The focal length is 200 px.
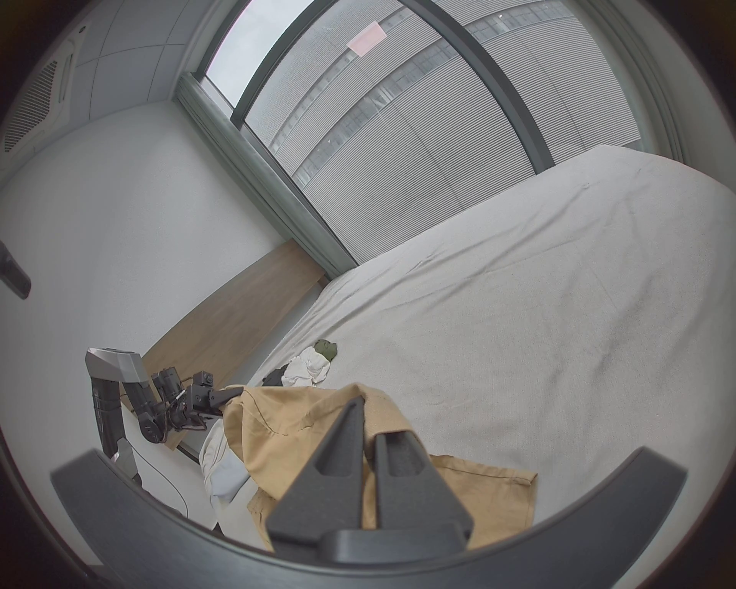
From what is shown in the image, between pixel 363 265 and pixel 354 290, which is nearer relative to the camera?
pixel 354 290

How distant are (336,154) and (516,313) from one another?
1.388m

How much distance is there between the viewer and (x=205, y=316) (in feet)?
2.883

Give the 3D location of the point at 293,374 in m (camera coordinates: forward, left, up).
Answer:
(0.550, 0.221, -0.235)

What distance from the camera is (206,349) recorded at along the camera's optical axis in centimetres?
82.7

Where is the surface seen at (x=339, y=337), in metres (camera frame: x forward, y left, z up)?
(0.678, 0.098, -0.147)

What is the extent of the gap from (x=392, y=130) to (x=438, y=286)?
40.83 inches

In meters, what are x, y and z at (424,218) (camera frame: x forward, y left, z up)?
(1.200, -0.371, 0.491)

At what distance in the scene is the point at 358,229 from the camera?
1421mm

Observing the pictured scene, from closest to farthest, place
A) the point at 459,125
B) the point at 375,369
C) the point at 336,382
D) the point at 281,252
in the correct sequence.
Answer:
the point at 375,369
the point at 336,382
the point at 459,125
the point at 281,252

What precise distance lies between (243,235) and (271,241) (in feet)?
0.722

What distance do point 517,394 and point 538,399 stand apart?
2.9 cm

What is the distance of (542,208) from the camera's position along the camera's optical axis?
450 mm

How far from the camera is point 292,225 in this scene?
137.8 centimetres

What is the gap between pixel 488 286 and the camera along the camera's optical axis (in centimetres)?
39.0

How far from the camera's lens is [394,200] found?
1210mm

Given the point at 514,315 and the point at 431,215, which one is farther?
the point at 431,215

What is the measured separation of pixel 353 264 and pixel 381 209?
0.444 metres

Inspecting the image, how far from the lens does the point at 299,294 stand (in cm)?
136.0

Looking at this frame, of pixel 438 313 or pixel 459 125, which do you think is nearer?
pixel 438 313

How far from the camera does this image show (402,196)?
3.848ft

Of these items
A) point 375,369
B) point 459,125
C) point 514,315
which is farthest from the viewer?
point 459,125

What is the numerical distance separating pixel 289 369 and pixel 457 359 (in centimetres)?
50.0
